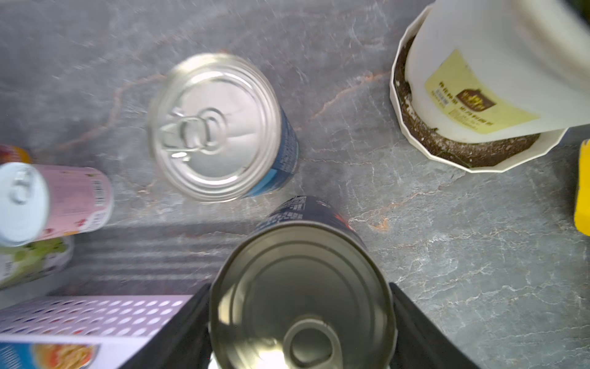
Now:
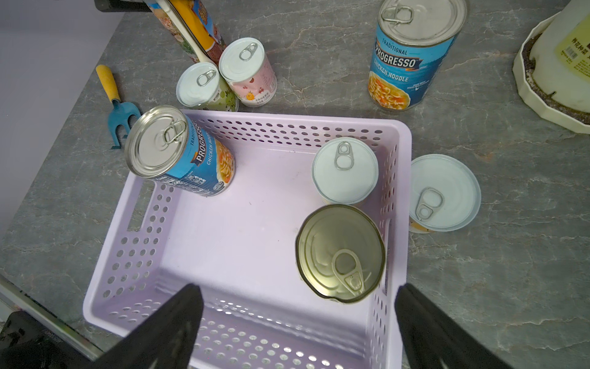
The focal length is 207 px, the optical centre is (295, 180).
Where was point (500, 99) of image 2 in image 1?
[384, 143]
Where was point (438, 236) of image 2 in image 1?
hidden
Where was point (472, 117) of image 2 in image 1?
[357, 177]
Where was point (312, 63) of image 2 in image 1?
[148, 143]
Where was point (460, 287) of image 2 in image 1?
out of view
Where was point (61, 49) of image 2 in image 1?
out of view
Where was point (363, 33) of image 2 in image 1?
hidden
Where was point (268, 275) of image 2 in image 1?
out of view
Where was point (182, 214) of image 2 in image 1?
out of view
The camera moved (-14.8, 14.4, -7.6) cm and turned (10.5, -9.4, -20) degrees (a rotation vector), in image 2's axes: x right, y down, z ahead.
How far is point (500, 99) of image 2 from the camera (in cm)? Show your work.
Match in image 1: (384, 143)
Lens distortion: small, but non-square pixels can throw off triangulation
Depth by eye ≈ 28.0 cm
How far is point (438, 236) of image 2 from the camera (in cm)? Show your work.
Match in image 1: hidden, so can't triangulate
Depth by eye ≈ 25.4 cm
